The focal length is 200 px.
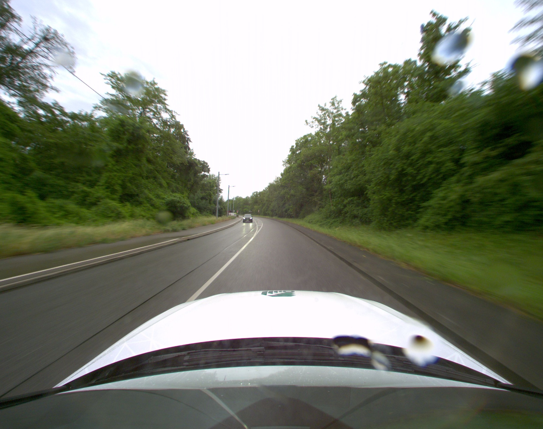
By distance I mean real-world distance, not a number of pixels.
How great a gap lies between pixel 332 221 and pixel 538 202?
51.4 feet

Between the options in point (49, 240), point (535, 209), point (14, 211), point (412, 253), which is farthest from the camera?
point (14, 211)

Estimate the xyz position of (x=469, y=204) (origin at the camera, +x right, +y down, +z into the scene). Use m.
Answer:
(7.90, -0.36, 8.26)

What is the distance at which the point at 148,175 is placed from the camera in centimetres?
2388

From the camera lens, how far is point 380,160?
12.2 metres

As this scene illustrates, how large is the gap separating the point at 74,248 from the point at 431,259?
482 inches

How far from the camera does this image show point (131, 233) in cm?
1169

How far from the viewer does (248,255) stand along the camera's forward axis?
7.70 meters

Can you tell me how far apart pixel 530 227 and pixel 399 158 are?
20.1ft

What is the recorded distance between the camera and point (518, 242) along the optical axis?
5.95 metres

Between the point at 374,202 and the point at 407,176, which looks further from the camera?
the point at 374,202

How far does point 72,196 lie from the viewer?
15905 millimetres

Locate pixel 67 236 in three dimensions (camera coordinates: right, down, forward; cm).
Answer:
(-838, 92, 820)

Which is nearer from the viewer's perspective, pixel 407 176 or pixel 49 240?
pixel 49 240

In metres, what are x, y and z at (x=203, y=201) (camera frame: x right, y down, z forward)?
(-15.55, -2.50, 44.26)

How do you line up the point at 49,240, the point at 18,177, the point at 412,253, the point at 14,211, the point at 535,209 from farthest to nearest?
1. the point at 18,177
2. the point at 14,211
3. the point at 49,240
4. the point at 535,209
5. the point at 412,253

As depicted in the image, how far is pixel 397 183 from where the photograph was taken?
1328cm

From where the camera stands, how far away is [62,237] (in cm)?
808

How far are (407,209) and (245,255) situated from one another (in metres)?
10.3

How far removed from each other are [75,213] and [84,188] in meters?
2.40

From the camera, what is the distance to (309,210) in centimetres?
3772

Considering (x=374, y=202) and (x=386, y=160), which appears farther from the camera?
(x=374, y=202)

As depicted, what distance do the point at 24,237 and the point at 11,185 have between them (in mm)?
8733
